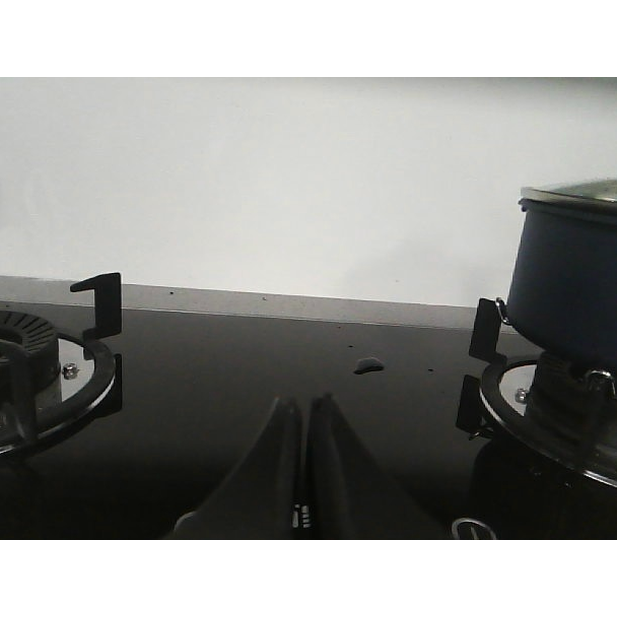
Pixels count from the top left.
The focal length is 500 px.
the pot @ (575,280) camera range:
28 cm
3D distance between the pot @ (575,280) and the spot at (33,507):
30 cm
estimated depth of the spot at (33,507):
24 cm
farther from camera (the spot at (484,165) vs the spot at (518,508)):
the spot at (484,165)
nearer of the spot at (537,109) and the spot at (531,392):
the spot at (531,392)
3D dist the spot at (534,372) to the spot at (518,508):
16 cm
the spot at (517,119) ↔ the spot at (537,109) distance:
2 cm
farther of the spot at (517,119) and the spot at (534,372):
the spot at (517,119)
